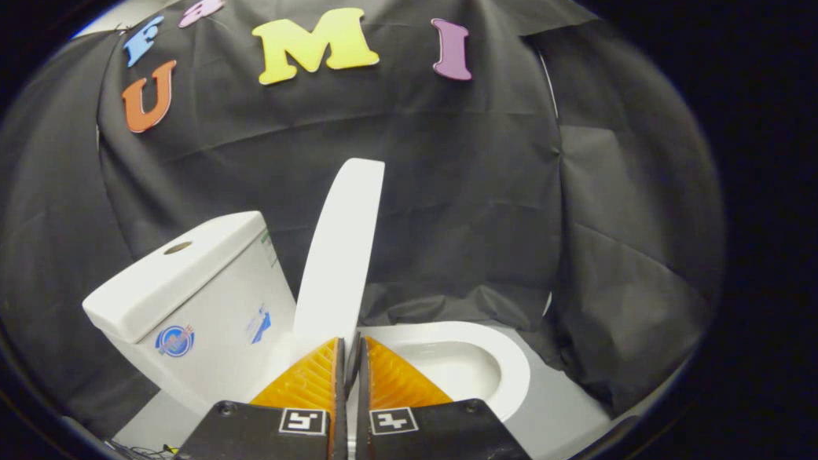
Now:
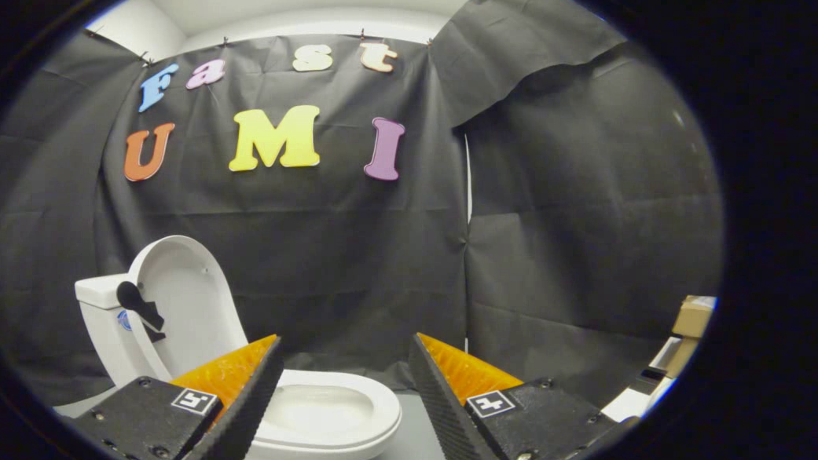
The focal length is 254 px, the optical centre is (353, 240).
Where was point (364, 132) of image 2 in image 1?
[423, 31]
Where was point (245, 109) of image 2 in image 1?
[264, 22]
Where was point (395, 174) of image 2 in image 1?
[468, 75]
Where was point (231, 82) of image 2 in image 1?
[236, 6]
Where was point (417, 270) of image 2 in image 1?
[502, 182]
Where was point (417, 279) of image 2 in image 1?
[502, 192]
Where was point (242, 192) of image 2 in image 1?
[283, 106]
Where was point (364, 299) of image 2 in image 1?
[447, 216]
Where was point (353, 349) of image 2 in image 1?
[434, 273]
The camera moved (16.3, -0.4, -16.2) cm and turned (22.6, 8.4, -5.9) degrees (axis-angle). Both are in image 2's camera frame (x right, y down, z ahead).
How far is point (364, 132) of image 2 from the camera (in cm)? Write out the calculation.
Same point in image 1: (423, 31)
Lens distortion: too large to triangulate
Estimated depth ≈ 100.3 cm
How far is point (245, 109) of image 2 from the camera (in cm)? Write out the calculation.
Same point in image 1: (264, 22)
Lens distortion: too large to triangulate
Estimated depth ≈ 95.3 cm
